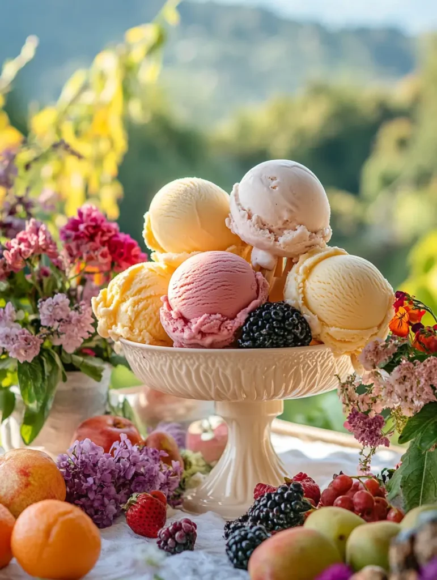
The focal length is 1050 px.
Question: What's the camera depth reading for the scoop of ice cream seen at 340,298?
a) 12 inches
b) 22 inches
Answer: b

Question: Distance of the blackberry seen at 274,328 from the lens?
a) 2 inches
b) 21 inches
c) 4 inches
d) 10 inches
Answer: b

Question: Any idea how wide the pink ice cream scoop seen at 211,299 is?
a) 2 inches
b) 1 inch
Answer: a

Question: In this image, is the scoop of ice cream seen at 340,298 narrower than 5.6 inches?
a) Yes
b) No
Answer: a

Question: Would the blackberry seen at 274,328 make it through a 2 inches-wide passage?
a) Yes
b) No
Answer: a

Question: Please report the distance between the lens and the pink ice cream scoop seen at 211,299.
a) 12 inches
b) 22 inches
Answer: b

